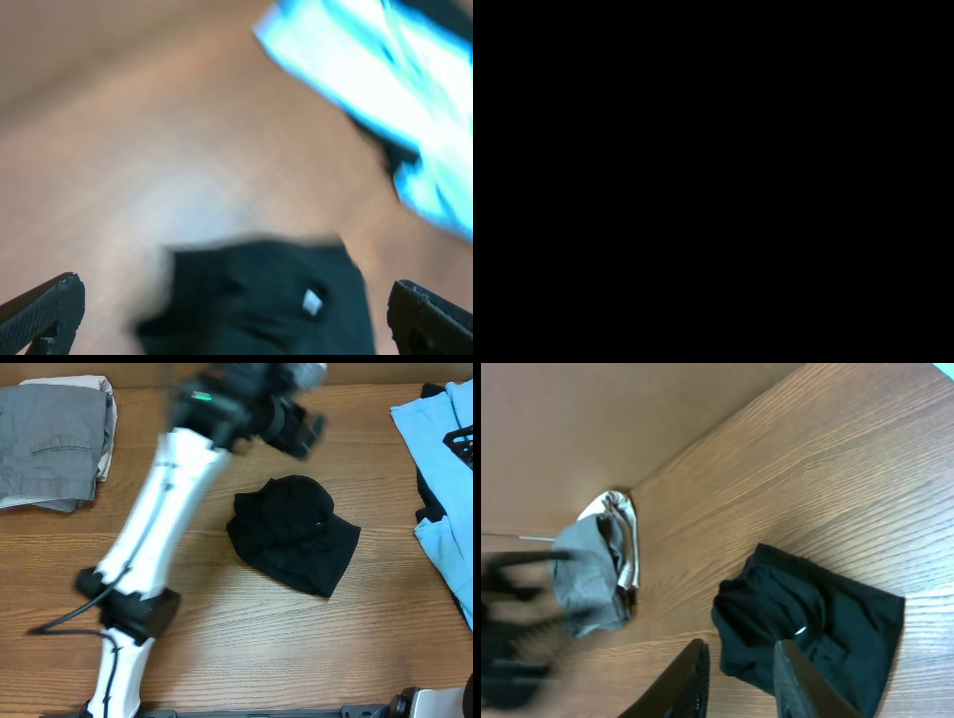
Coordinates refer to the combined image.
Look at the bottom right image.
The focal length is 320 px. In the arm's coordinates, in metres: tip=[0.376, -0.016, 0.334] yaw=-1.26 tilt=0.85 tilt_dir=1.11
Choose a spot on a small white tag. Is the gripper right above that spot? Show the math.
Small white tag: pixel (802, 629)
Spot straight below the gripper: (934, 601)
Gap right in the picture ~ -0.149 m
Gap up in the picture ~ -0.042 m
Picture right, in the arm's axes = (cos(yaw), sin(yaw)) = (cos(-1.26), sin(-1.26)) = (0.306, -0.952)
Picture up, in the arm's axes = (-sin(yaw), cos(yaw)) = (0.952, 0.306)
Move = gap right * picture right + gap up * picture up = -0.149 * (0.306, -0.952) + (-0.042) * (0.952, 0.306) = (-0.086, 0.129) m
New position = tip + move = (0.376, -0.016) + (-0.086, 0.129) = (0.290, 0.113) m
Length of the move = sqrt((-0.086)**2 + 0.129**2) = 0.155 m
Lined up (within 0.02 m)? 0.155 >= 0.02, so no
